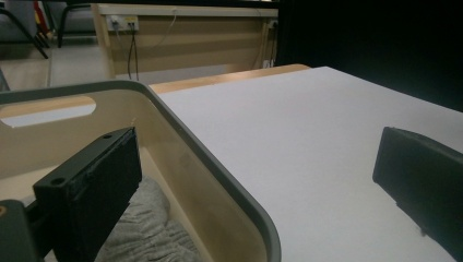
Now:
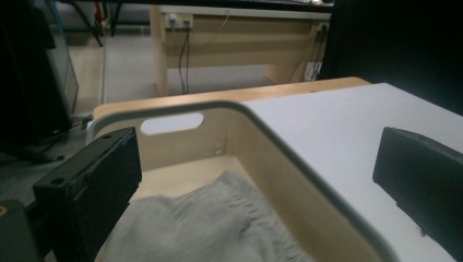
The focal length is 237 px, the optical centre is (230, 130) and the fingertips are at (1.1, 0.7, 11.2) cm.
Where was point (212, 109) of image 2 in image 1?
[105, 91]
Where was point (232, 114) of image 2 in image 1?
[130, 95]
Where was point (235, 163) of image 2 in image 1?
[146, 155]
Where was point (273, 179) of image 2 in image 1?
[180, 173]
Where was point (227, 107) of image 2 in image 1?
[124, 88]
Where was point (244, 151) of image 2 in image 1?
[151, 140]
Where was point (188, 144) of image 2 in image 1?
[81, 135]
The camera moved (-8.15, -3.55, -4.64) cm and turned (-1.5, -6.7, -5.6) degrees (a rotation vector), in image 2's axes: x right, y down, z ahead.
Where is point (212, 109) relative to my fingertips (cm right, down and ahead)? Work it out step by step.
Match in image 1: (105, 91)
Lens distortion: small
With the camera's turn undone = (105, 91) rotated by (1.5, 6.7, 5.6) degrees = (142, 77)
Disparity in x = 142 − 212 = -70 px
Pixels from centre = 142 − 230 = -88 px
Depth = (focal length × move right − pixels from centre × move ahead) / disparity = (237 × (-8.15) − (-88) × (-4.64)) / (-70) = (-1931.55 − 408.32) / (-70) = -2339.87 / (-70) = 33.4 cm
Right of the camera = (x − centre x) × depth / focal length = (212 − 230) × 33.4 / 237 = -2.5 cm
Down from the camera = (y − centre y) × depth / focal length = (109 − 130) × 33.4 / 237 = -3.0 cm
Offset = (right, down, depth) − fingertips = (-2.5, -3.0, 33.4) − (1.1, 0.7, 11.2) = (-3.6, -3.7, 22.2) cm
Between the fingers? no
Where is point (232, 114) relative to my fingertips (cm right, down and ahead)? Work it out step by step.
Match in image 1: (130, 95)
Lens distortion: small
With the camera's turn undone = (130, 95) rotated by (1.5, 6.7, 5.6) degrees = (165, 82)
Disparity in x = 165 − 232 = -67 px
Pixels from centre = 165 − 230 = -65 px
Depth = (focal length × move right − pixels from centre × move ahead) / disparity = (237 × (-8.15) − (-65) × (-4.64)) / (-67) = (-1931.55 − 301.6) / (-67) = -2233.15 / (-67) = 33.3 cm
Right of the camera = (x − centre x) × depth / focal length = (232 − 230) × 33.3 / 237 = 0.3 cm
Down from the camera = (y − centre y) × depth / focal length = (114 − 130) × 33.3 / 237 = -2.2 cm
Offset = (right, down, depth) − fingertips = (0.3, -2.2, 33.3) − (1.1, 0.7, 11.2) = (-0.8, -2.9, 22.1) cm
Between the fingers? no
